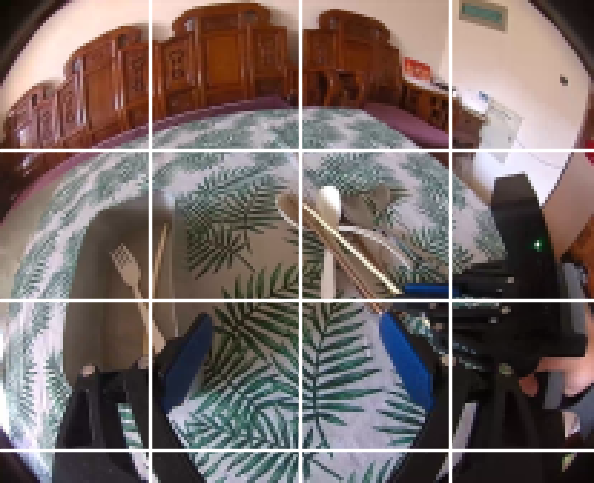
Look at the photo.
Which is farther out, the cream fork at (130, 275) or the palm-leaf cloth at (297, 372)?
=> the cream fork
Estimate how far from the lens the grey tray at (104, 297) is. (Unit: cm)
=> around 18.3cm
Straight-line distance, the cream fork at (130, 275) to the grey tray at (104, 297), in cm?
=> around 4.4cm
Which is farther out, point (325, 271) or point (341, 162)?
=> point (341, 162)
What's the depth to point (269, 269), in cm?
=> around 22.8cm
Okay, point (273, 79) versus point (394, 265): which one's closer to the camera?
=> point (394, 265)
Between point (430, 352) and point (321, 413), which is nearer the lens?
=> point (430, 352)
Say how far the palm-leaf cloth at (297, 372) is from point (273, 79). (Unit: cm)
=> around 131.9cm
